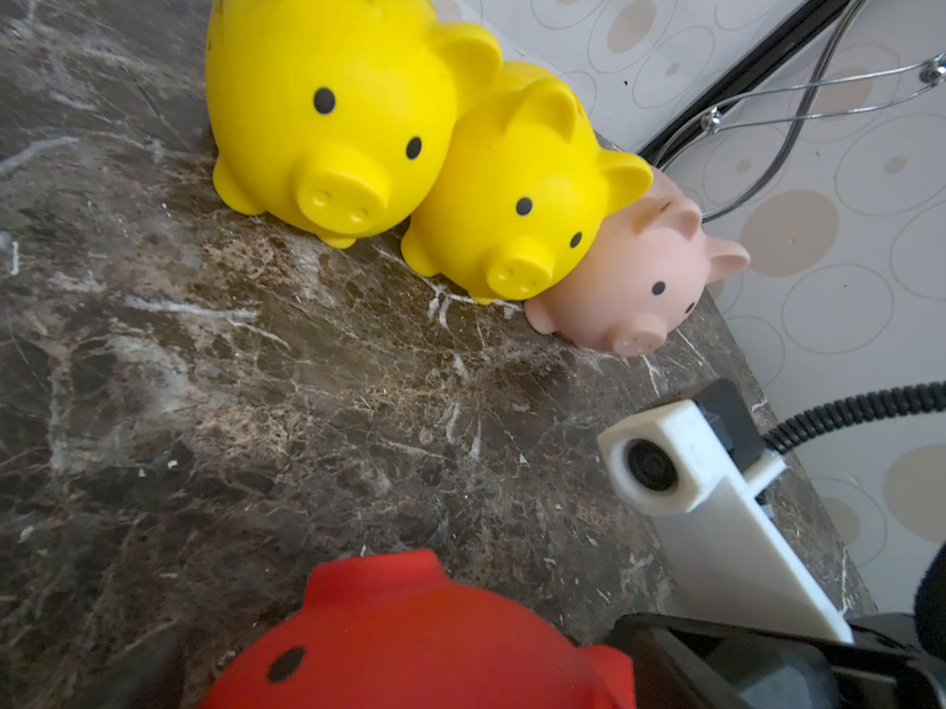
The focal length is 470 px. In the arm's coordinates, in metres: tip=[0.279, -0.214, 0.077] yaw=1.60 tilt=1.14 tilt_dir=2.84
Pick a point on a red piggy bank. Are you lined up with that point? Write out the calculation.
Red piggy bank: at (412, 696)
Where the gripper would land if it went straight down: (405, 657)
Error right in the picture ≈ -0.008 m
Error up in the picture ≈ -0.007 m
Picture right, in the arm's axes = (cos(yaw), sin(yaw)) = (cos(1.60), sin(1.60)) = (-0.029, 1.000)
Picture up, in the arm's axes = (-sin(yaw), cos(yaw)) = (-1.000, -0.029)
Move = error right × picture right + error up × picture up = -0.008 × (-0.029, 1.000) + (-0.007) × (-1.000, -0.029) = (0.007, -0.008) m
Goal = tip + move = (0.279, -0.214) + (0.007, -0.008) = (0.286, -0.222) m
Length of the move = √(0.007² + (-0.008)²) = 0.011 m
Lined up (within 0.02 m)? 0.011 < 0.02, so yes
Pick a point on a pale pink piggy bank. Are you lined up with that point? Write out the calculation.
Pale pink piggy bank: at (629, 293)
Where the gripper would land if it went straight down: (405, 657)
Error right in the picture ≈ 0.156 m
Error up in the picture ≈ 0.180 m
Picture right, in the arm's axes = (cos(yaw), sin(yaw)) = (cos(1.60), sin(1.60)) = (-0.029, 1.000)
Picture up, in the arm's axes = (-sin(yaw), cos(yaw)) = (-1.000, -0.029)
Move = error right × picture right + error up × picture up = 0.156 × (-0.029, 1.000) + 0.180 × (-1.000, -0.029) = (-0.185, 0.151) m
Goal = tip + move = (0.279, -0.214) + (-0.185, 0.151) = (0.094, -0.063) m
Length of the move = √((-0.185)² + 0.151²) = 0.239 m
Lined up (within 0.02 m)? 0.239 ≥ 0.02, so no
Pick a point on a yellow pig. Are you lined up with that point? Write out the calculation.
Yellow pig: at (343, 82)
Where the gripper would land if it went straight down: (405, 657)
Error right in the picture ≈ -0.032 m
Error up in the picture ≈ 0.158 m
Picture right, in the arm's axes = (cos(yaw), sin(yaw)) = (cos(1.60), sin(1.60)) = (-0.029, 1.000)
Picture up, in the arm's axes = (-sin(yaw), cos(yaw)) = (-1.000, -0.029)
Move = error right × picture right + error up × picture up = -0.032 × (-0.029, 1.000) + 0.158 × (-1.000, -0.029) = (-0.157, -0.037) m
Goal = tip + move = (0.279, -0.214) + (-0.157, -0.037) = (0.122, -0.251) m
Length of the move = √((-0.157)² + (-0.037)²) = 0.161 m
Lined up (within 0.02 m)? 0.161 ≥ 0.02, so no
